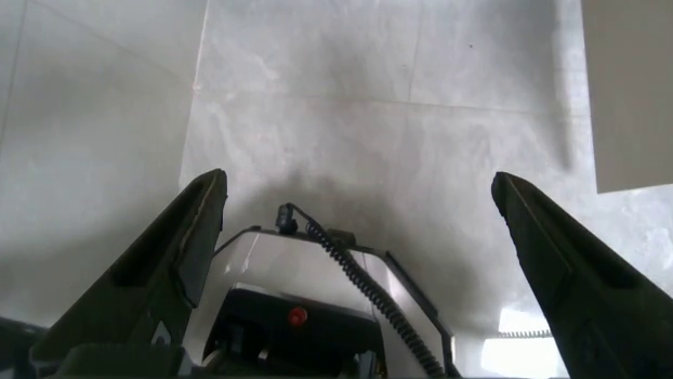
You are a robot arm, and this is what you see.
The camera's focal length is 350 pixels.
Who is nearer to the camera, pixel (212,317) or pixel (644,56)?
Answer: pixel (644,56)
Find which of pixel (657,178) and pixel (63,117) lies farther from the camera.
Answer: pixel (63,117)
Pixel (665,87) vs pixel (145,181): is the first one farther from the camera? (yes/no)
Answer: No.
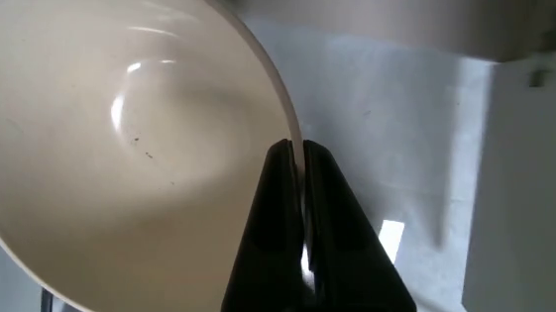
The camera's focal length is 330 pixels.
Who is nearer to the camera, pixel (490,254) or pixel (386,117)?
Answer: pixel (490,254)
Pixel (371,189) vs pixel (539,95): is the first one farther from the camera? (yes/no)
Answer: Yes.
